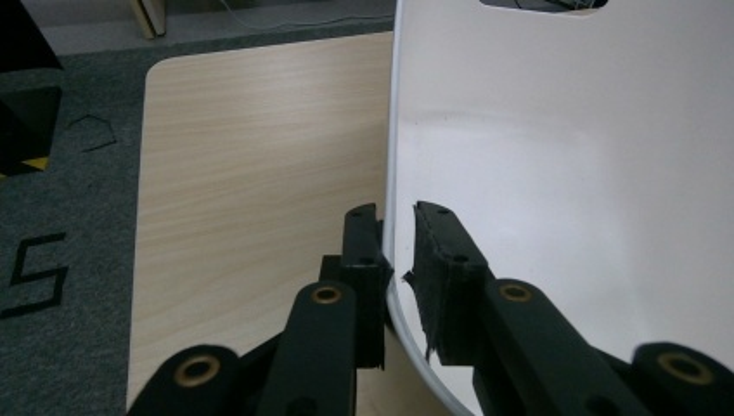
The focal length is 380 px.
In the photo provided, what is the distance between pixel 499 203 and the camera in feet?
0.855

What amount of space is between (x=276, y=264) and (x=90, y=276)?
889 mm

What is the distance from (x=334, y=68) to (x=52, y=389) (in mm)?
871

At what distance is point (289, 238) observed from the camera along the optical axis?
0.248m

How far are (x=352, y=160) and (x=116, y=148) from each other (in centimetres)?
111.6

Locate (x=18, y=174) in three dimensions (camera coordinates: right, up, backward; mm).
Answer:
(-971, 95, -1038)

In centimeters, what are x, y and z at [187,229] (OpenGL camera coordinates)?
(-11.9, -1.4, -24.8)

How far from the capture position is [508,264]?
238 mm

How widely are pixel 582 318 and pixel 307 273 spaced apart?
6.67 inches

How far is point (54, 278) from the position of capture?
87.7 centimetres

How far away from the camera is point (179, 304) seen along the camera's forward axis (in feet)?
0.723

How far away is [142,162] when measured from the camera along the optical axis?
0.913 ft

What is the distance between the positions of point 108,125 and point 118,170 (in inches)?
8.09

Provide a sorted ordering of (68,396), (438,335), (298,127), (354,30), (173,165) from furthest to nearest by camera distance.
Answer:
(354,30) > (68,396) > (298,127) > (173,165) > (438,335)

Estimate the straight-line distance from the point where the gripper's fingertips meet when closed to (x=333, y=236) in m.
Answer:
0.140

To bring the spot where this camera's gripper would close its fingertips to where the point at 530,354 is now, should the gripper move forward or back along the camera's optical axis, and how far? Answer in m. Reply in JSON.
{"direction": "back", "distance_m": 0.058}

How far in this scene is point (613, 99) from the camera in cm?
26.7

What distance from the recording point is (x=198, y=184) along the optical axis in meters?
0.269

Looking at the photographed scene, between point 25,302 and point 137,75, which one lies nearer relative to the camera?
point 25,302

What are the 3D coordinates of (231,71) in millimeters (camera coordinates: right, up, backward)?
(-123, 123, -339)

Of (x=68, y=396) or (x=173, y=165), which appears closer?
(x=173, y=165)

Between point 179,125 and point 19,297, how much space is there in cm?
88.4

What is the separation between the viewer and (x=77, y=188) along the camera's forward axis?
3.359ft

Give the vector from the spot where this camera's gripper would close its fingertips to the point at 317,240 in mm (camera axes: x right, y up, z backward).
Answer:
(-42, -13, -135)

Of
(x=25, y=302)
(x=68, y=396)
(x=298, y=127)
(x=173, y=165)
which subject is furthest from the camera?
(x=25, y=302)

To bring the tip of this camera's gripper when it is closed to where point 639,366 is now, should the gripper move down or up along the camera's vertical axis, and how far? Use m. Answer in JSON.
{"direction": "down", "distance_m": 0.017}

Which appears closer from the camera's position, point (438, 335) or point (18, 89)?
point (438, 335)
